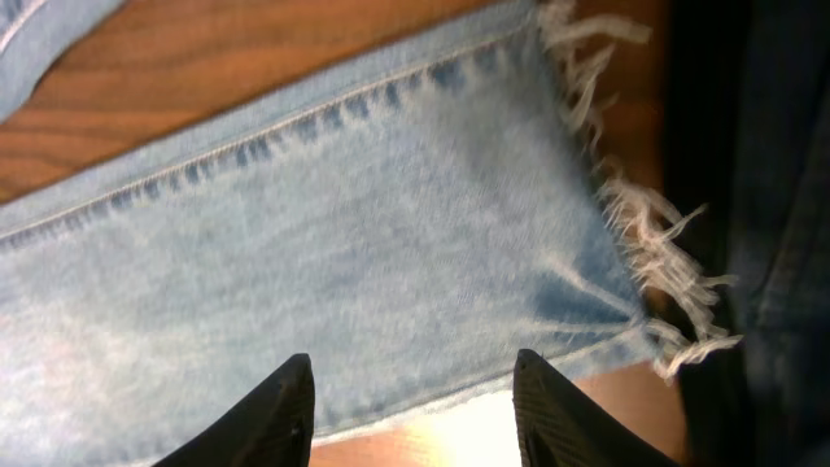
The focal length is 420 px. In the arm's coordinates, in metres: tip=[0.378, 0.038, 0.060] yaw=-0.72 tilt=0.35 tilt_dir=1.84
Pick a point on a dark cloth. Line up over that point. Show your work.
Dark cloth: pixel (745, 130)
Going straight down, the gripper lands at: (466, 282)
Error right in the picture ~ 0.074 m
Error up in the picture ~ 0.057 m
Picture right, in the arm's axes = (cos(yaw), sin(yaw)) = (cos(-0.72), sin(-0.72)) = (0.752, -0.659)
Picture up, in the arm's axes = (-sin(yaw), cos(yaw)) = (0.659, 0.752)
Move = error right * picture right + error up * picture up = 0.074 * (0.752, -0.659) + 0.057 * (0.659, 0.752) = (0.093, -0.006) m
New position = tip + move = (0.378, 0.038) + (0.093, -0.006) = (0.471, 0.032) m
Length of the move = sqrt(0.093**2 + (-0.006)**2) = 0.093 m
Lined up to begin with (within 0.02 m)? 0.093 >= 0.02, so no
